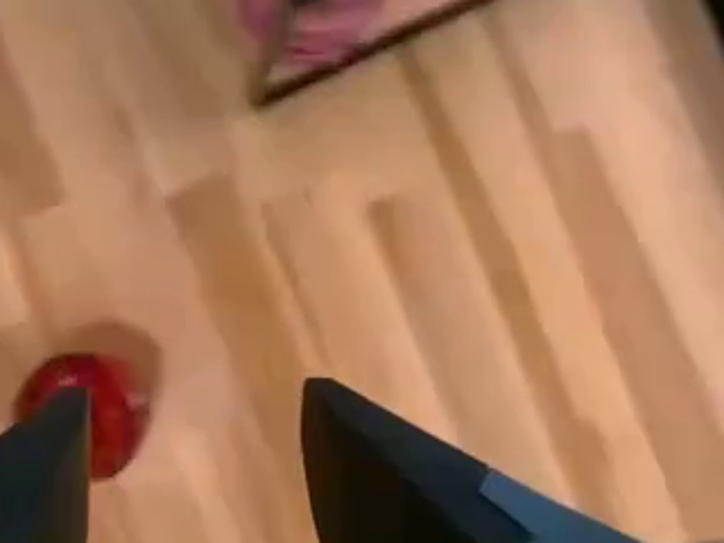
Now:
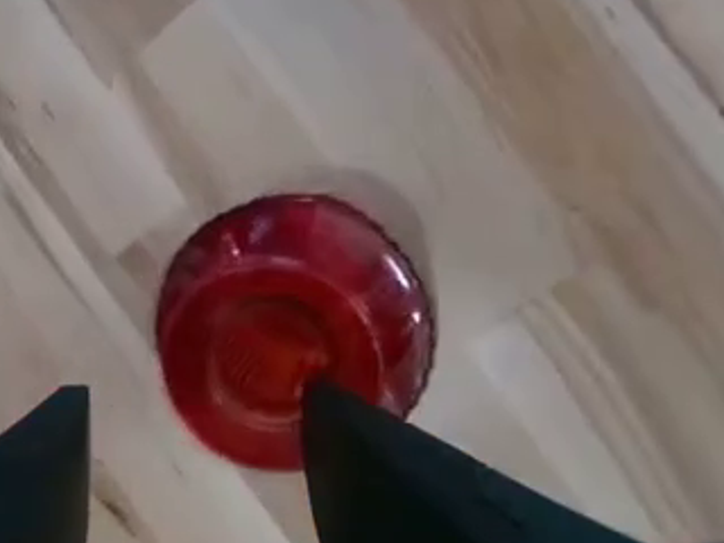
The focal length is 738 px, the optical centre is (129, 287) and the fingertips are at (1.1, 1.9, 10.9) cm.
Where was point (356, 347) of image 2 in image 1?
[113, 430]
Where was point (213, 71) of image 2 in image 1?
[65, 245]
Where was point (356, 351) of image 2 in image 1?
[113, 432]
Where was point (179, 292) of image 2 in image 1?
[39, 385]
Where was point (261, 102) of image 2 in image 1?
[88, 272]
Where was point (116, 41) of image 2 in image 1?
[10, 210]
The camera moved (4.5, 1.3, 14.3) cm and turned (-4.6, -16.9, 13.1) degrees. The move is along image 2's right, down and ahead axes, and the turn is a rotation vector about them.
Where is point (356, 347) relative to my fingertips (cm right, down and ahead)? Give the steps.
In image 1: (113, 430)
Lens distortion: small
With the camera's turn undone = (113, 430) rotated by (4.6, 16.9, -13.1) degrees = (361, 349)
Disparity in x = 361 − 356 = 5 px, too small to triangulate
Estimated depth ≈ 11.6 cm
Right of the camera = (x − centre x) × depth / focal length = (356 − 129) × 11.6 / 738 = 3.6 cm
Down from the camera = (y − centre y) × depth / focal length = (347 − 287) × 11.6 / 738 = 0.9 cm
Offset = (right, down, depth) − fingertips = (3.6, 0.9, 11.6) − (1.1, 1.9, 10.9) = (2.5, -1.0, 0.7) cm
Would closing now pinch that exact spot? maybe
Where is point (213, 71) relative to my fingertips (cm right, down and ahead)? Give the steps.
In image 1: (65, 245)
Lens distortion: small
With the camera's turn undone = (65, 245) rotated by (4.6, 16.9, -13.1) degrees = (268, 175)
Disparity in y = 175 − 71 = 104 px
Pixels from centre = 175 − 287 = -112 px
Depth = (focal length × move down − pixels from centre × move ahead) / disparity = (738 × 1.3 − (-112) × 14.3) / 104 = (959.4 − (-1601.6)) / 104 = 2561 / 104 = 24.6 cm
Right of the camera = (x − centre x) × depth / focal length = (213 − 129) × 24.6 / 738 = 2.8 cm
Down from the camera = (y − centre y) × depth / focal length = (71 − 287) × 24.6 / 738 = -7.2 cm
Offset = (right, down, depth) − fingertips = (2.8, -7.2, 24.6) − (1.1, 1.9, 10.9) = (1.7, -9.1, 13.7) cm
Would closing now pinch that exact spot? no
